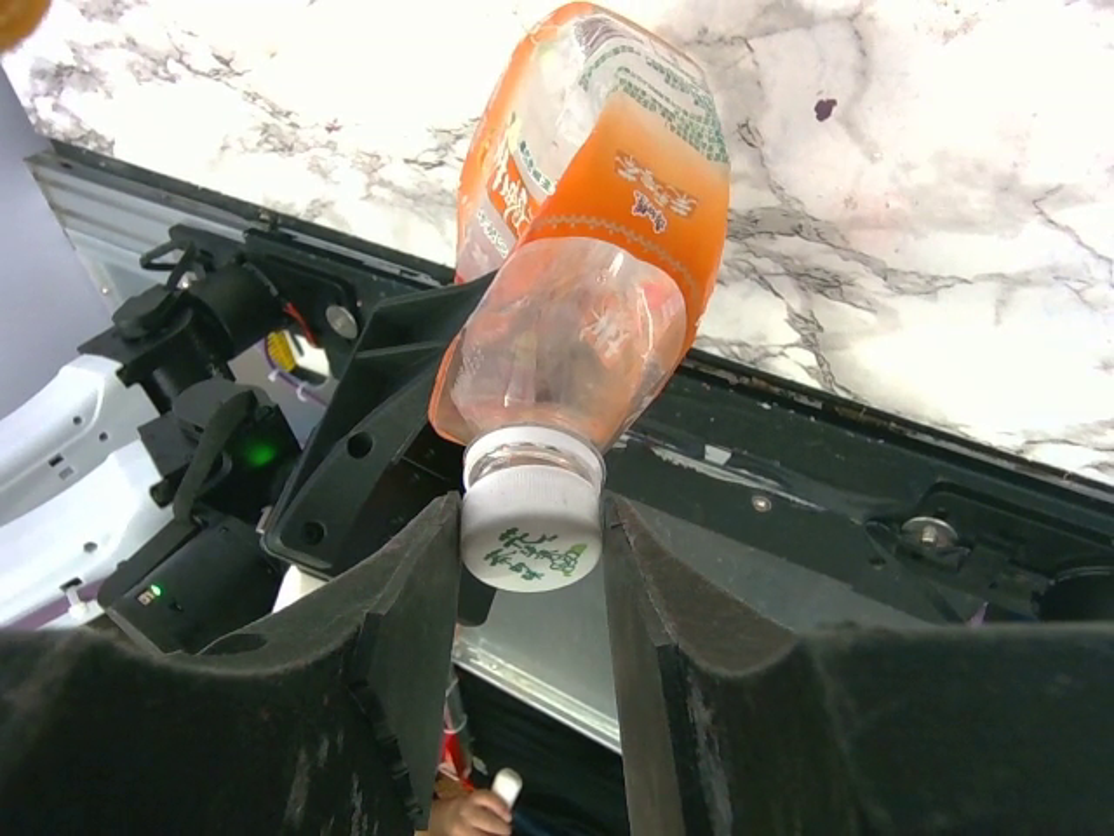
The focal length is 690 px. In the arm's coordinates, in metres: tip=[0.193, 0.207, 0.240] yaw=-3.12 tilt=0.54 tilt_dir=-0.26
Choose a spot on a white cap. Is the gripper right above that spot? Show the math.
White cap: at (531, 539)
Spot straight below the gripper: (535, 512)
Offset right in the picture ≈ 0.005 m
Offset up in the picture ≈ 0.005 m, ignoring height (the point only appears below the landing spot because of the viewpoint)
Picture right, in the arm's axes = (cos(yaw), sin(yaw)) = (cos(-3.12), sin(-3.12)) = (-1.000, -0.022)
Picture up, in the arm's axes = (-sin(yaw), cos(yaw)) = (0.022, -1.000)
Move = offset right × picture right + offset up × picture up = 0.005 × (-1.000, -0.022) + 0.005 × (0.022, -1.000) = (-0.005, -0.005) m
New position = tip + move = (0.193, 0.207) + (-0.005, -0.005) = (0.188, 0.202) m
Length of the move = √((-0.005)² + (-0.005)²) = 0.007 m
Lined up (within 0.02 m)? 0.007 < 0.02, so yes
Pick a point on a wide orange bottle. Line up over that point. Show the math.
Wide orange bottle: at (582, 326)
Spot straight below the gripper: (535, 512)
Offset right in the picture ≈ -0.007 m, ignoring height (the point only appears right of the landing spot because of the viewpoint)
Offset up in the picture ≈ 0.024 m
Picture right, in the arm's axes = (cos(yaw), sin(yaw)) = (cos(-3.12), sin(-3.12)) = (-1.000, -0.022)
Picture up, in the arm's axes = (-sin(yaw), cos(yaw)) = (0.022, -1.000)
Move = offset right × picture right + offset up × picture up = -0.007 × (-1.000, -0.022) + 0.024 × (0.022, -1.000) = (0.008, -0.024) m
New position = tip + move = (0.193, 0.207) + (0.008, -0.024) = (0.201, 0.183) m
Length of the move = √(0.008² + (-0.024)²) = 0.025 m
Lined up to begin with (within 0.02 m)? 0.025 ≥ 0.02, so no
